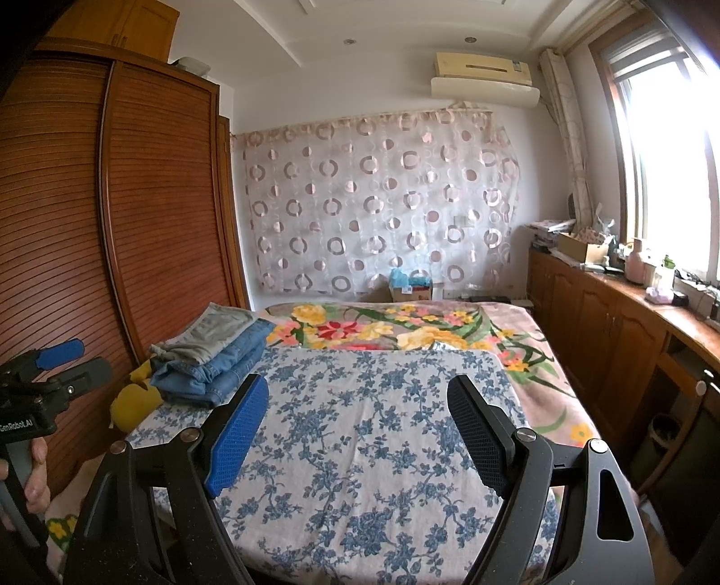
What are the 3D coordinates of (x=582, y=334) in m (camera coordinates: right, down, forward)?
(1.317, 0.111, 1.267)

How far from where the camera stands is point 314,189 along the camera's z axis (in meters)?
2.064

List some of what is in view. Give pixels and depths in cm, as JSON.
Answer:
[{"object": "grey pants", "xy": [212, 333], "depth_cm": 54.0}, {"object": "blue jeans", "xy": [216, 369], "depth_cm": 48.9}, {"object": "wooden wardrobe", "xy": [135, 225], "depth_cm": 76.1}]

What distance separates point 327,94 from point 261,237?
135.7 cm

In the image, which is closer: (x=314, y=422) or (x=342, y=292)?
(x=314, y=422)

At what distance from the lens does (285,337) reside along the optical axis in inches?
48.27

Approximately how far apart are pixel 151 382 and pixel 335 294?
1.947 metres

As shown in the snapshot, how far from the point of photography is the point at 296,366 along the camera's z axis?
596 millimetres

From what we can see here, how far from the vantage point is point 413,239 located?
2.081 m

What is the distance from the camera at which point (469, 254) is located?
6.619 ft

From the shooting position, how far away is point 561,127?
1321 millimetres

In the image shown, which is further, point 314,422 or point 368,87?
point 368,87

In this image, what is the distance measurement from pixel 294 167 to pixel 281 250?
71.0cm

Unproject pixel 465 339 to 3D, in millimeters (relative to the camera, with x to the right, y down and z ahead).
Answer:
(471, 104, 1167)

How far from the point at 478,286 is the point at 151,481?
7.482ft

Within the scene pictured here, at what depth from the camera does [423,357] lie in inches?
23.17

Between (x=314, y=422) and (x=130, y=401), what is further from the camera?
(x=130, y=401)

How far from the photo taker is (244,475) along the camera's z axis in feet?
1.071
